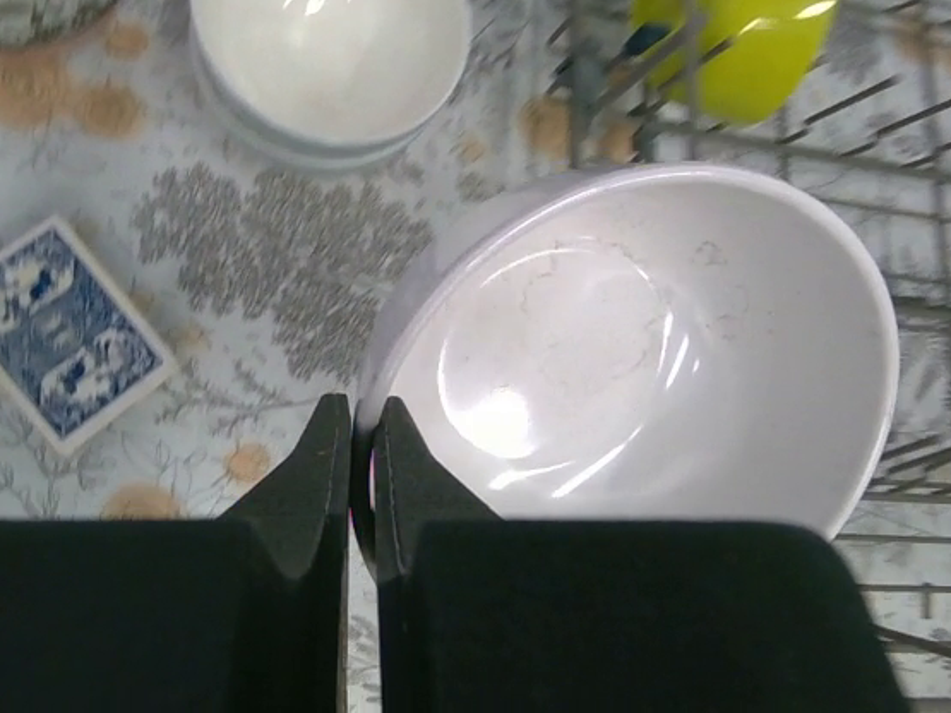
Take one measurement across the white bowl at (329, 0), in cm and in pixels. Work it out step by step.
Actual size ≈ 11.5 cm
Opposite edges: (192, 21), (470, 21)
Apparent size = 470 - 192 = 278 px
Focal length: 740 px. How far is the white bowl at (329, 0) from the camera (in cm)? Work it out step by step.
Depth = focal length * actual size / apparent size = 740 * 11.5 / 278 = 30.6 cm
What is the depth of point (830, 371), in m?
0.154
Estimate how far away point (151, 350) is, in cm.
33.4
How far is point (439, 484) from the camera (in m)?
0.095
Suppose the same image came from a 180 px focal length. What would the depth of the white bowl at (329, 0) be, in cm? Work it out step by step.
Depth = focal length * actual size / apparent size = 180 * 11.5 / 278 = 7.4 cm
